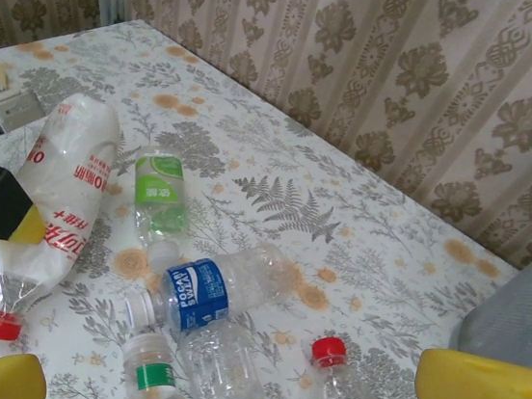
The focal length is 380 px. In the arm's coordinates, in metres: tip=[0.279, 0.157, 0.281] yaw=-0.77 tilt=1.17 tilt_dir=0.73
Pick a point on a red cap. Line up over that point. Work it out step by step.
Red cap: pixel (2, 327)
Where the gripper would land: below the picture
Offset right in the picture ≈ -0.154 m
Offset up in the picture ≈ 0.114 m
Picture right, in the arm's axes = (cos(yaw), sin(yaw)) = (cos(-0.77), sin(-0.77)) = (0.718, -0.696)
Picture up, in the arm's axes = (-sin(yaw), cos(yaw)) = (0.696, 0.718)
Move = offset right · picture right + offset up · picture up = -0.154 · (0.718, -0.696) + 0.114 · (0.696, 0.718) = (-0.031, 0.189) m
Target = tip + move = (0.279, 0.157) + (-0.031, 0.189) = (0.248, 0.346) m
Length of the move = √((-0.031)² + 0.189²) = 0.192 m
Lined up already (within 0.02 m)? 0.192 ≥ 0.02, so no
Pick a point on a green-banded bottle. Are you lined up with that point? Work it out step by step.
Green-banded bottle: pixel (146, 382)
Where the gripper would land: below the picture
Offset right in the picture ≈ -0.027 m
Offset up in the picture ≈ 0.071 m
Picture right, in the arm's axes = (cos(yaw), sin(yaw)) = (cos(-0.77), sin(-0.77)) = (0.718, -0.696)
Picture up, in the arm's axes = (-sin(yaw), cos(yaw)) = (0.696, 0.718)
Move = offset right · picture right + offset up · picture up = -0.027 · (0.718, -0.696) + 0.071 · (0.696, 0.718) = (0.030, 0.070) m
Target = tip + move = (0.279, 0.157) + (0.030, 0.070) = (0.309, 0.227) m
Length of the move = √(0.030² + 0.070²) = 0.076 m
Lined up (within 0.02 m)? 0.076 ≥ 0.02, so no
